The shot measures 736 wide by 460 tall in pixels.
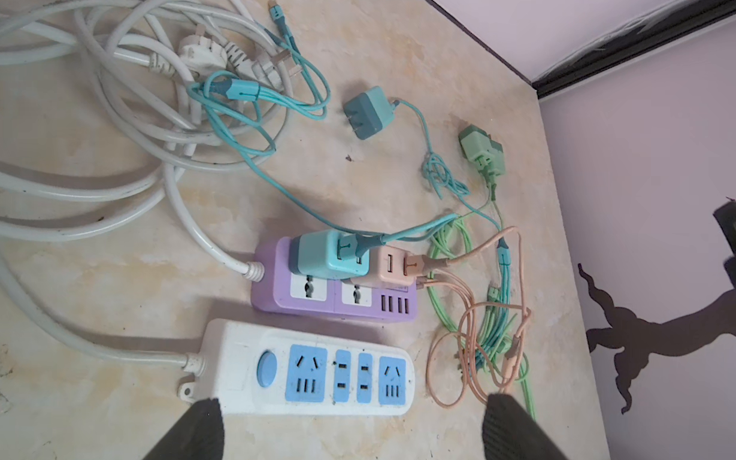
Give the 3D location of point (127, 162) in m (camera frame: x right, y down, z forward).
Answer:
(-0.158, -0.042, 0.254)

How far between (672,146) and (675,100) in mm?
81

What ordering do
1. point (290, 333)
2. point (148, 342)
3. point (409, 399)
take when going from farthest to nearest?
point (409, 399)
point (290, 333)
point (148, 342)

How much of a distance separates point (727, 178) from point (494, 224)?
17.17 inches

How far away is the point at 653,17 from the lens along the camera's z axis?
2.499 feet

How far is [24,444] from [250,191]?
189 mm

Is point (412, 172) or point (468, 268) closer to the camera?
point (412, 172)

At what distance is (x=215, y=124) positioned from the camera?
249 mm

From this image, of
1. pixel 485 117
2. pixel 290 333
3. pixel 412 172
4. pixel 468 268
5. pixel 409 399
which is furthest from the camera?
pixel 485 117

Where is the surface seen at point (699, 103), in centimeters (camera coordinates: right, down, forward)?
(59.2, -21.5, 73.0)

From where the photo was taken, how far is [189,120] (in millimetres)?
265

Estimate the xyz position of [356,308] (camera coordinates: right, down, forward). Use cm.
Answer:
(-1.0, 5.9, 33.5)

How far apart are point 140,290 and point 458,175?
42.3 centimetres

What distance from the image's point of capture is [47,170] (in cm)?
22.3

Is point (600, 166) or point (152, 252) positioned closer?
point (152, 252)

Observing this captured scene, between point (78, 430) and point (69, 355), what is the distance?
0.037 m

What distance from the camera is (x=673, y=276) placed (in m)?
0.741

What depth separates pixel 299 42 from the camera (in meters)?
0.387

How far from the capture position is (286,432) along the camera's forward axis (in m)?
0.306

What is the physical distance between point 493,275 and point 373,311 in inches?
10.82

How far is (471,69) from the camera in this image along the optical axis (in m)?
0.656

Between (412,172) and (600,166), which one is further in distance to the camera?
(600,166)

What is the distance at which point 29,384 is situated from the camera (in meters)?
0.206
